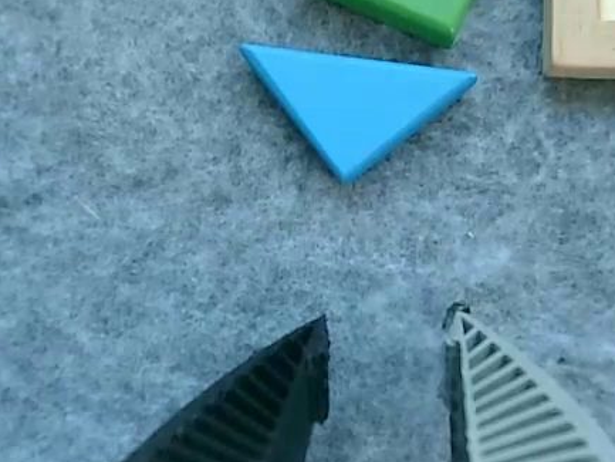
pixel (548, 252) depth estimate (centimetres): 12
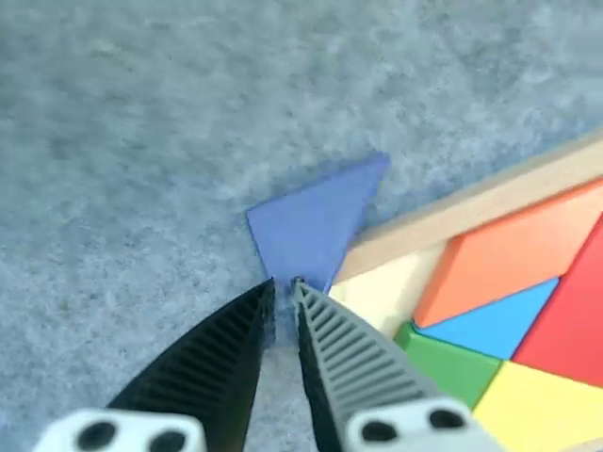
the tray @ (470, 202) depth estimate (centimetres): 13
